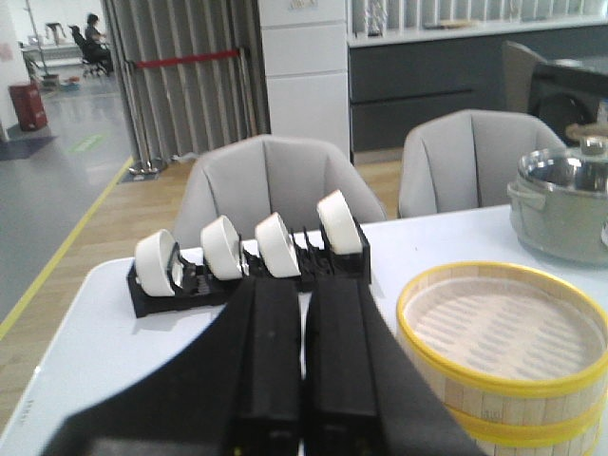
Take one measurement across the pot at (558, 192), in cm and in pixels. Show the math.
Physical size: about 19.9 cm
Opposite edges: (557, 149), (557, 256)
Size in the image = 256 - 149 = 107 px
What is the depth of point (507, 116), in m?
1.217
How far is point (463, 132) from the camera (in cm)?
120.9
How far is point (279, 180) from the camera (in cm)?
114.2
